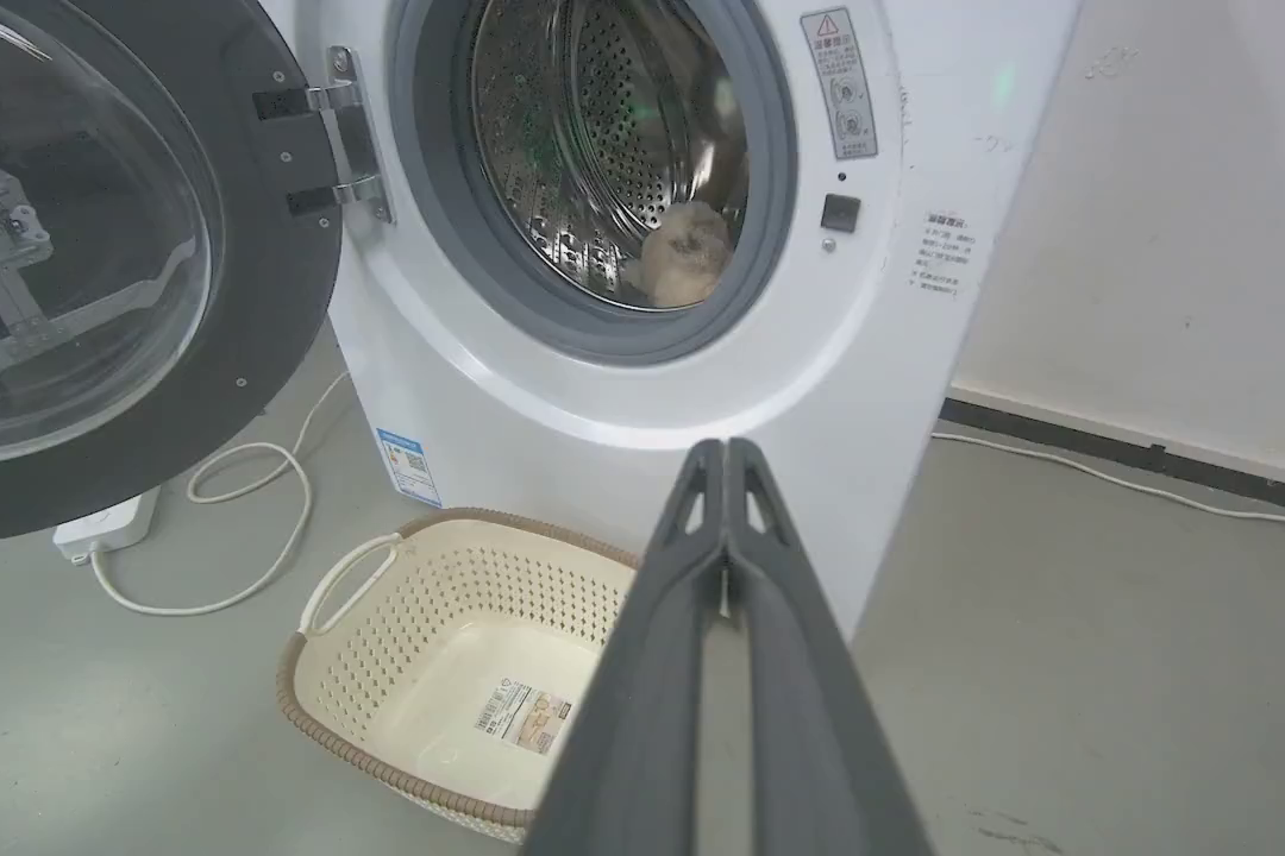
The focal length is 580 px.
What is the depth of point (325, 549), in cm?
73.0
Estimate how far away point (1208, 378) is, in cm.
80.7
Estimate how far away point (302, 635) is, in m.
0.47
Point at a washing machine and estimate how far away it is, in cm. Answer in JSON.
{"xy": [643, 206], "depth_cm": 83.2}
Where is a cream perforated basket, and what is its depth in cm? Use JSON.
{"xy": [431, 681], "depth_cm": 59.8}
